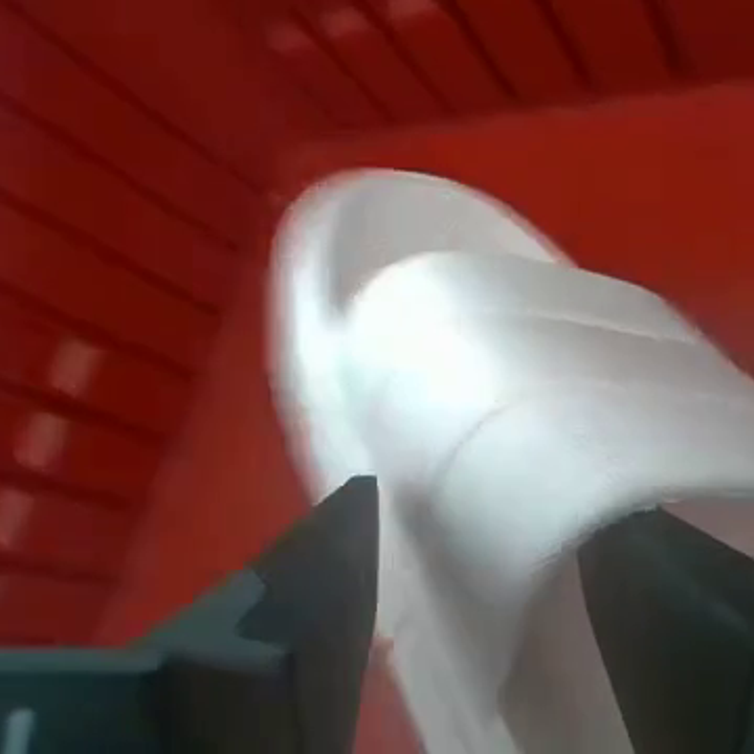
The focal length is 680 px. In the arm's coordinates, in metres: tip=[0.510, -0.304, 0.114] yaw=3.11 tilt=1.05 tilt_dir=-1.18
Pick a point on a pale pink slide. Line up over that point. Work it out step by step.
Pale pink slide: pixel (564, 472)
Where the gripper would land: (489, 496)
Gap right in the image: about 0.014 m
Gap up in the image: about 0.000 m
Image right, in the arm's axes = (cos(yaw), sin(yaw)) = (cos(3.11), sin(3.11)) = (-1.000, 0.032)
Image up, in the arm's axes = (-sin(yaw), cos(yaw)) = (-0.032, -1.000)
Move = gap right * image right + gap up * image up = 0.014 * (-1.000, 0.032) + 0.000 * (-0.032, -1.000) = (-0.014, 0.000) m
Goal = tip + move = (0.510, -0.304) + (-0.014, 0.000) = (0.496, -0.304) m
Length of the move = sqrt((-0.014)^2 + 0.000^2) = 0.014 m
Lined up to begin with (within 0.02 m)? 0.014 < 0.02, so yes
